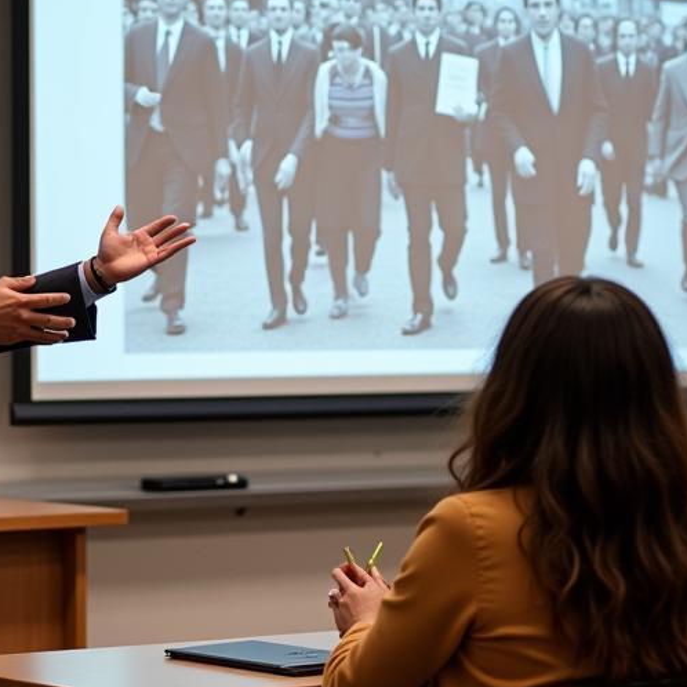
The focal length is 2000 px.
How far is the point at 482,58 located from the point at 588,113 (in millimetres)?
371

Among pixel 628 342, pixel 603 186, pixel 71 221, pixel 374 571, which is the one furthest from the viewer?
pixel 603 186

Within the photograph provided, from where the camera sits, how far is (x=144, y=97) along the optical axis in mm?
4901

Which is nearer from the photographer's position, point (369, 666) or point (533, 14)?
point (369, 666)

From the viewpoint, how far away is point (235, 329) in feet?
16.6

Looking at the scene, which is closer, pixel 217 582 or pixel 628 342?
pixel 628 342

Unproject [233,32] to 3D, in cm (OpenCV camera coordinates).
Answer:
(-28, -79, 505)

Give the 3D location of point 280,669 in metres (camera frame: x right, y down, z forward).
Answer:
(-0.08, 0.44, 2.67)

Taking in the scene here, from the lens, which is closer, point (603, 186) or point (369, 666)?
point (369, 666)

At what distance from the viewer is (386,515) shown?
5285 millimetres

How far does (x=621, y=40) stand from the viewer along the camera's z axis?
5.67 meters

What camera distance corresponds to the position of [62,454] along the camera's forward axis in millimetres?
4856

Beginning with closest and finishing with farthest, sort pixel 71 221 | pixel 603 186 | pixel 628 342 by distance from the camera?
pixel 628 342
pixel 71 221
pixel 603 186

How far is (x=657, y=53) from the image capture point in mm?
5733

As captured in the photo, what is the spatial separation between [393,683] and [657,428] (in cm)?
42

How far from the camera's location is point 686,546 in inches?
91.7

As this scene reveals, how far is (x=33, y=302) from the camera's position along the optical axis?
3031 millimetres

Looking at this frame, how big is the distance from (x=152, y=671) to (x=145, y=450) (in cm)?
231

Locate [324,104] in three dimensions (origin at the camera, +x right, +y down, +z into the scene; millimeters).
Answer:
(-49, -620, 5194)

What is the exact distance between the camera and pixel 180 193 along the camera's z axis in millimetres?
4968

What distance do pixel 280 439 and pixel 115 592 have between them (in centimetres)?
61

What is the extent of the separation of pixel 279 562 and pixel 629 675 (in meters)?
2.88

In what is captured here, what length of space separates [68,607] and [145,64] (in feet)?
4.61
